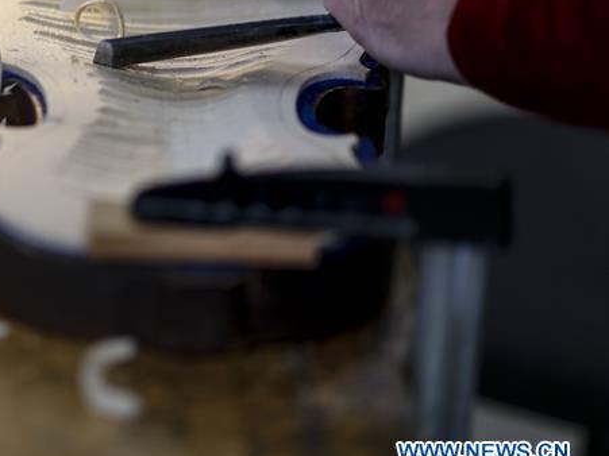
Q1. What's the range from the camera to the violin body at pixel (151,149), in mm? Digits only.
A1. 962

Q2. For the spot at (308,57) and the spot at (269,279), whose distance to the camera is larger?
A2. spot at (308,57)

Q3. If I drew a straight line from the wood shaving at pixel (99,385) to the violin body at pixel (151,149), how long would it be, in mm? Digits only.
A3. 140

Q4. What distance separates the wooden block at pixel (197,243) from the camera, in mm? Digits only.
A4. 854

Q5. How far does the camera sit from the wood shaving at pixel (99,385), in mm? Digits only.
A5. 857

